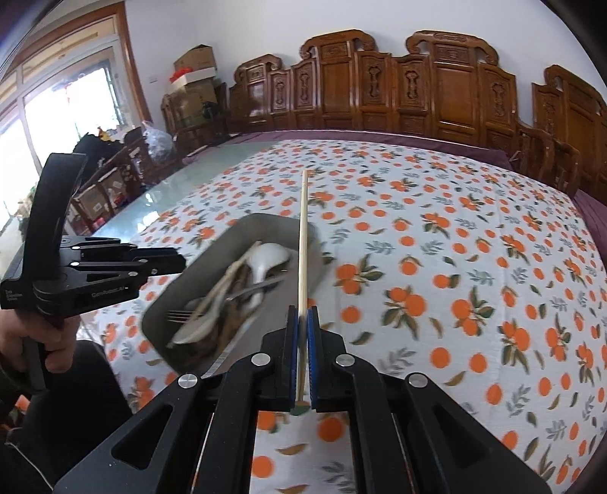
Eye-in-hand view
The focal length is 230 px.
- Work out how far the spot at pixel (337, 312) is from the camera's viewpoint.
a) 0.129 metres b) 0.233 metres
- b
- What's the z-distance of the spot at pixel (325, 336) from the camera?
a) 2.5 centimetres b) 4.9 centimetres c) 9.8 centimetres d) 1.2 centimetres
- c
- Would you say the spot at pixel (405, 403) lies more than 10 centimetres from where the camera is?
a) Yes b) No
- b
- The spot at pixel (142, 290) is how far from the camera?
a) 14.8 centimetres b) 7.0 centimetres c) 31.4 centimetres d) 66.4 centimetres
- c
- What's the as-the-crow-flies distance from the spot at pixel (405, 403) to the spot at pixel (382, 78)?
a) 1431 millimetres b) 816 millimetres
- a
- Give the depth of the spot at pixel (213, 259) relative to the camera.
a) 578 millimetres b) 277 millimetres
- b
